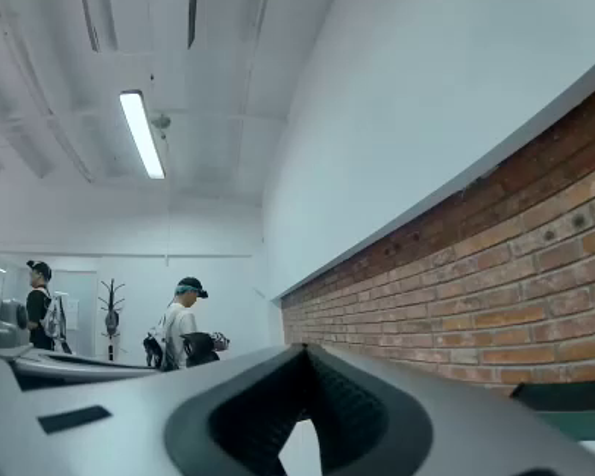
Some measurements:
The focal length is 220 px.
est. distance the spot at pixel [331, 153] to the spot at pixel [320, 136] (m): 0.26
viewer distance to the spot at pixel [308, 315] (m): 2.03
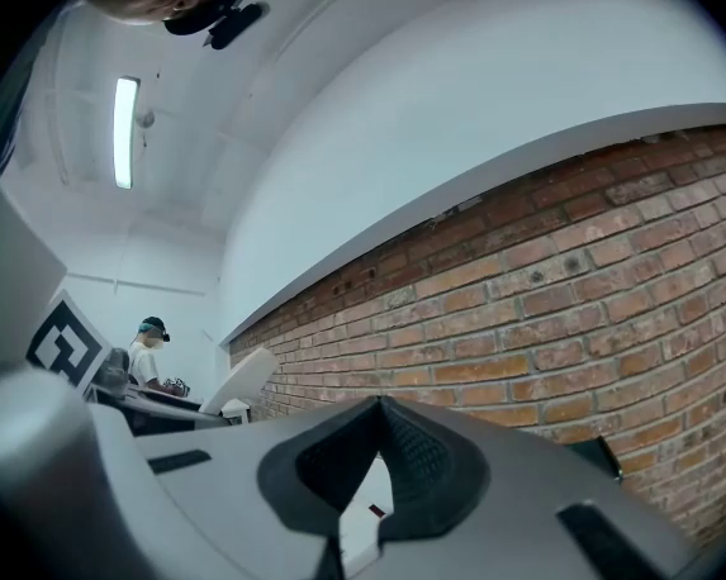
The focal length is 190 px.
est. distance the spot at pixel [256, 198] to the spot at pixel [270, 214] (m): 0.74
viewer distance to the spot at pixel [331, 303] (m): 0.80
